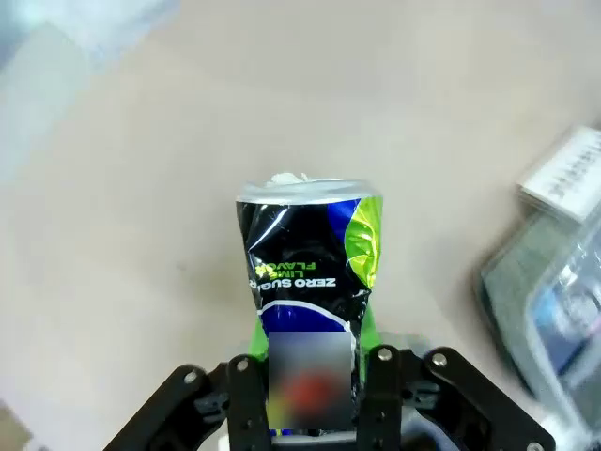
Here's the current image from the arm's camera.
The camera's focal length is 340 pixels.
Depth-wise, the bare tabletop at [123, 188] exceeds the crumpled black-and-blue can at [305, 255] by thirteen centimetres.
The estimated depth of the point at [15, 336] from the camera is twenty-five centimetres.
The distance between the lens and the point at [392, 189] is twenty-six centimetres.
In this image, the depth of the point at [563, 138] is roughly twenty-six centimetres.
